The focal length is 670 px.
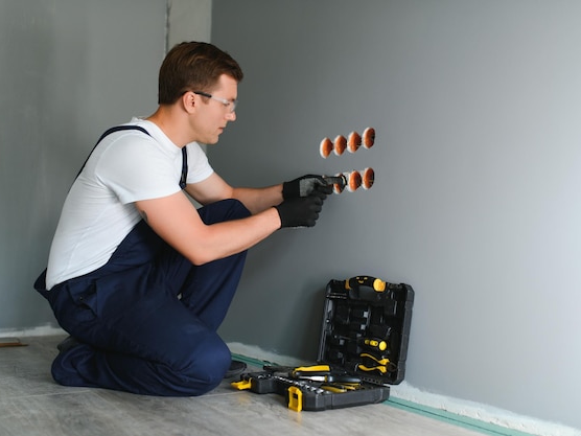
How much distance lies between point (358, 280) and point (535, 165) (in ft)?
2.44

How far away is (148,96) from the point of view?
3.58 metres

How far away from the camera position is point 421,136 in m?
2.28

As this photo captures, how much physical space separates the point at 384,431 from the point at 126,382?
0.84 meters

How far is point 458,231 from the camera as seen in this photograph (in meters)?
2.15

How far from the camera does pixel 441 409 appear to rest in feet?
7.05

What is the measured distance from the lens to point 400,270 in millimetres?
2326

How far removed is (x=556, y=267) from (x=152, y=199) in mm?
1197

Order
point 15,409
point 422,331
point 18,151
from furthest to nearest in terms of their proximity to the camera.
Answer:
point 18,151 > point 422,331 > point 15,409

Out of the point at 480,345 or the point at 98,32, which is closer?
the point at 480,345

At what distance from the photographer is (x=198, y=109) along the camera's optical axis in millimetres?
2260

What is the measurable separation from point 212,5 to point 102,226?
161 cm

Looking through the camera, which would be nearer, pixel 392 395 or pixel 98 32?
pixel 392 395

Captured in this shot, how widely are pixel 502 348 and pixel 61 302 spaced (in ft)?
4.58

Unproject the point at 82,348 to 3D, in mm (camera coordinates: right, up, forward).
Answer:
(-694, -435, 2249)

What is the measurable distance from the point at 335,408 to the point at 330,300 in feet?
1.81

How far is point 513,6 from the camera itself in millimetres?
2021

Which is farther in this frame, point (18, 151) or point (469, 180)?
point (18, 151)

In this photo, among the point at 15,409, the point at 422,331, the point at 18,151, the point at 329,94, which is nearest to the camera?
the point at 15,409

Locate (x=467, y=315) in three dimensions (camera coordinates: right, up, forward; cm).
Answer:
(56, -30, 210)

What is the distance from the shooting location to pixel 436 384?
2.18 meters

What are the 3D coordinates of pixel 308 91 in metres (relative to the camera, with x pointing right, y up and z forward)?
(0.07, 0.52, 2.75)

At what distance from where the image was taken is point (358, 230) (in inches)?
98.2
